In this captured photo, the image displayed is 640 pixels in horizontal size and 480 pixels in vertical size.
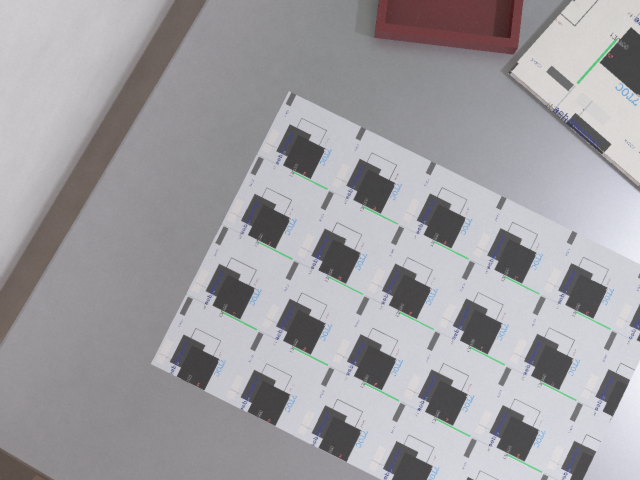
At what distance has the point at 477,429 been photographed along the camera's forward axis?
92.7 centimetres

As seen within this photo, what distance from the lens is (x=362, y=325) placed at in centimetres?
93.3

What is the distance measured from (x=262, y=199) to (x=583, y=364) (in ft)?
0.808

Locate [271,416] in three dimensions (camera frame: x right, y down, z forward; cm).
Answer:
(-3.3, 12.0, 92.8)

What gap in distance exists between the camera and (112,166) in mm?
942

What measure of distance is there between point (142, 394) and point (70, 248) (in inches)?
4.39

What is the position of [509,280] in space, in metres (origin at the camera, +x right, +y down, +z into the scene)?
(0.130, 0.028, 0.935)

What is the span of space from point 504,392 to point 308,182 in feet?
0.643

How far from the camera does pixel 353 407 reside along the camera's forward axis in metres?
0.928

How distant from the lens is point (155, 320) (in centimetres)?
93.3

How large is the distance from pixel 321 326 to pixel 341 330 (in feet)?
0.046

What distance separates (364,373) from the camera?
3.051ft

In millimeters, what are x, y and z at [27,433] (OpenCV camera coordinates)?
(-198, 131, 927)

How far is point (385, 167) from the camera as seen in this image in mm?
942

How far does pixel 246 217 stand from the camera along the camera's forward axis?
0.939 m

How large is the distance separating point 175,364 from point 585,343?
11.01 inches

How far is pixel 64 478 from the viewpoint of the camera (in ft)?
3.032

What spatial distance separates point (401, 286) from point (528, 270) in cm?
8.8
